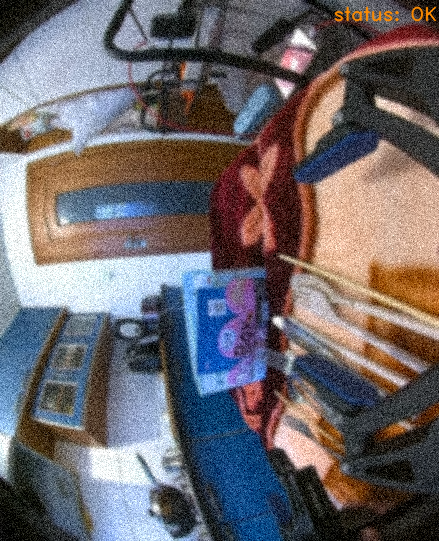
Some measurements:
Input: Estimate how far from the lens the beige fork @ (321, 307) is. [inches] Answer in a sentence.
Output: The depth of the beige fork @ (321, 307) is 6.8 inches.
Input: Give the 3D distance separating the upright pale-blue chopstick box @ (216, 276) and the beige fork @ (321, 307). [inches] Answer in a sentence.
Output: Between the upright pale-blue chopstick box @ (216, 276) and the beige fork @ (321, 307), the distance is 5.6 inches.
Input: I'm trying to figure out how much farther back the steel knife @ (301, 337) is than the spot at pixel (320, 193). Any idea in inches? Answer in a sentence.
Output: Compared with the spot at pixel (320, 193), the steel knife @ (301, 337) is farther from the lens by 1.5 inches.
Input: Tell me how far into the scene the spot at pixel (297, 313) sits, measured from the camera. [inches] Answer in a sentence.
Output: The spot at pixel (297, 313) is at a depth of 8.6 inches.
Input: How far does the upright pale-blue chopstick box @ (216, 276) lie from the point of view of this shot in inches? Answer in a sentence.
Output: The estimated depth of the upright pale-blue chopstick box @ (216, 276) from the camera is 10.6 inches.
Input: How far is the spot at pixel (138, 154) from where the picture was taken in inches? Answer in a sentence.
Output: Relative to the camera, the spot at pixel (138, 154) sits at a depth of 46.2 inches.
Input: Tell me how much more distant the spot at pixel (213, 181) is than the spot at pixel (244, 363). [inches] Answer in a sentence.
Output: The extra depth of the spot at pixel (213, 181) over the spot at pixel (244, 363) is 45.2 inches.
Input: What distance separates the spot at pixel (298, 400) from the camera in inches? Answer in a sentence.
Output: The depth of the spot at pixel (298, 400) is 7.9 inches.
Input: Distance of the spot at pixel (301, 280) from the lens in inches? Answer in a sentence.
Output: The camera sees the spot at pixel (301, 280) at a depth of 7.7 inches.
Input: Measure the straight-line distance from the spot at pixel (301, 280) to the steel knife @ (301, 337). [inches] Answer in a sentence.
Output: Between the spot at pixel (301, 280) and the steel knife @ (301, 337), the distance is 2.5 inches.
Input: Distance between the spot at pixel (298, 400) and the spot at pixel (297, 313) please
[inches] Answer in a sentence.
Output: The segment joining the spot at pixel (298, 400) and the spot at pixel (297, 313) has a length of 4.2 inches.
